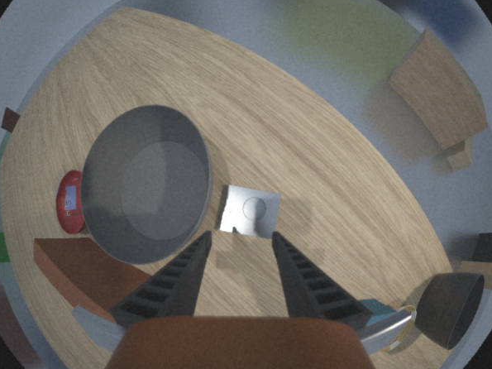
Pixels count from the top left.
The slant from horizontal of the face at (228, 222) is 0 degrees.
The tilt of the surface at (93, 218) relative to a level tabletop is 83 degrees.
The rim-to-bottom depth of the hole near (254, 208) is 6mm.
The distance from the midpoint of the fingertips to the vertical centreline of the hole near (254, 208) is 29mm.
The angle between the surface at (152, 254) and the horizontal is 77 degrees.
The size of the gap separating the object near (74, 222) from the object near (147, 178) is 37mm.
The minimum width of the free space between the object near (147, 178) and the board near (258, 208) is 21mm.
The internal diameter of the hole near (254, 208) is 29mm.
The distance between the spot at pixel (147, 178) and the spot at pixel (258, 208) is 158mm.
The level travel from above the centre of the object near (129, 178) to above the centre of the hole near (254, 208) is 130mm.
